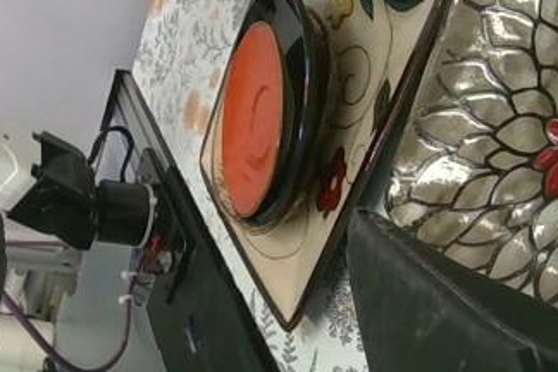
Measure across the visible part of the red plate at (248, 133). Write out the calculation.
Actual span ≈ 12.1 cm
Opposite edges: (244, 216), (261, 23)
Span in pixels = √((261 − 244)² + (216 − 23)²) = 194 px
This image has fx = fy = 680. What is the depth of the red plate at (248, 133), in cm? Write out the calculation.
Distance from the camera = focal length × actual span / span in pixels = 680 × 12.1 / 194 = 42.4 cm
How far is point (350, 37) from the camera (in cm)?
38.7
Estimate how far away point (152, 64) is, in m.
0.811
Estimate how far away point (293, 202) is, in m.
0.373
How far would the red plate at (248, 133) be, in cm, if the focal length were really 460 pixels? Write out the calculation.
Distance from the camera = focal length × actual span / span in pixels = 460 × 12.1 / 194 = 28.7 cm
